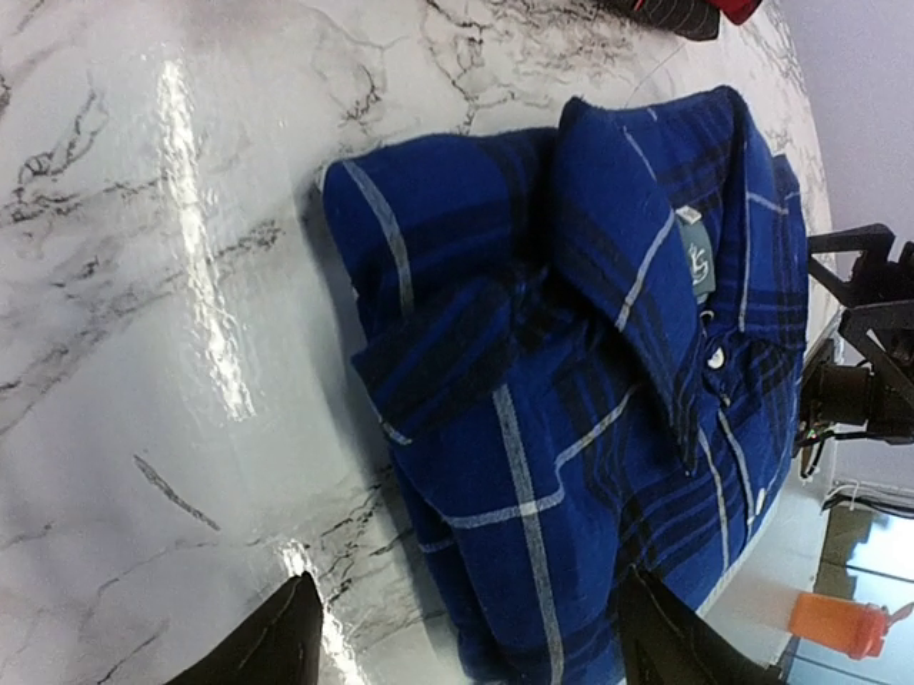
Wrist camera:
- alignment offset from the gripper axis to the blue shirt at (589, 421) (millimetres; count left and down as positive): (-32, -17)
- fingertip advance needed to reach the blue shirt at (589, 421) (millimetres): 46
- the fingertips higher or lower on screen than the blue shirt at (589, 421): lower
